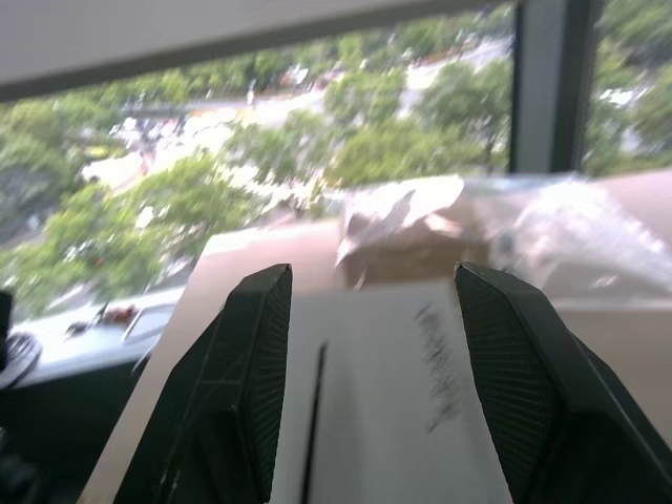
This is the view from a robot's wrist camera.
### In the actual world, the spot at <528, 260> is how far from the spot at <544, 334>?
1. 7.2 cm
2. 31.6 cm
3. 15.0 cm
2

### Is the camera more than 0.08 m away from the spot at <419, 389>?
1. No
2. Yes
2

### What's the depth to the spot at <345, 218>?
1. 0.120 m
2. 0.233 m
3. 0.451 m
3

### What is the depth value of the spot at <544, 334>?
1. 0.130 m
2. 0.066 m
2

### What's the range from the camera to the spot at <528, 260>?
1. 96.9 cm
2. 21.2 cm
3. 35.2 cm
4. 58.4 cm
3

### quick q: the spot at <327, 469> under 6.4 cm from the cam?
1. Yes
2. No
2

